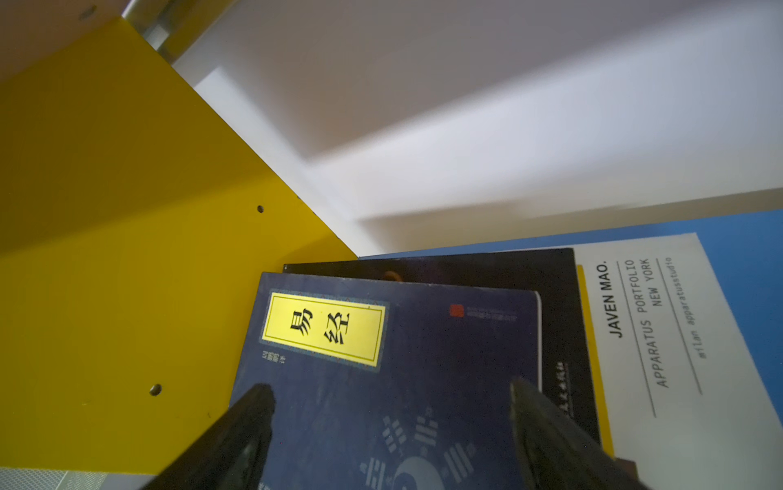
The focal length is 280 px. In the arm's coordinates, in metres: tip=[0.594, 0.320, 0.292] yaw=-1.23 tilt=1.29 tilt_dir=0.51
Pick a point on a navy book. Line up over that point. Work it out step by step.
Navy book: at (387, 363)
Where the gripper would land: (436, 424)
Error right in the image ≈ -0.021 m
Error up in the image ≈ 0.028 m
Image right, in the arm's axes = (cos(yaw), sin(yaw)) = (cos(-1.23), sin(-1.23)) = (0.334, -0.942)
Image up, in the arm's axes = (-sin(yaw), cos(yaw)) = (0.942, 0.334)
Move = error right × image right + error up × image up = -0.021 × (0.334, -0.942) + 0.028 × (0.942, 0.334) = (0.019, 0.029) m
New position = tip + move = (0.594, 0.320) + (0.019, 0.029) = (0.613, 0.349) m
Length of the move = √(0.019² + 0.029²) = 0.035 m
Lined up to begin with (within 0.02 m)? 0.035 ≥ 0.02, so no
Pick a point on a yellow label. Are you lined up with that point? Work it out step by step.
Yellow label: at (330, 327)
Where the gripper would land: (436, 424)
Error right in the image ≈ -0.057 m
Error up in the image ≈ 0.052 m
Image right, in the arm's axes = (cos(yaw), sin(yaw)) = (cos(-1.23), sin(-1.23)) = (0.334, -0.942)
Image up, in the arm's axes = (-sin(yaw), cos(yaw)) = (0.942, 0.334)
Move = error right × image right + error up × image up = -0.057 × (0.334, -0.942) + 0.052 × (0.942, 0.334) = (0.030, 0.071) m
New position = tip + move = (0.594, 0.320) + (0.030, 0.071) = (0.624, 0.391) m
Length of the move = √(0.030² + 0.071²) = 0.077 m
Lined up (within 0.02 m)? 0.077 ≥ 0.02, so no
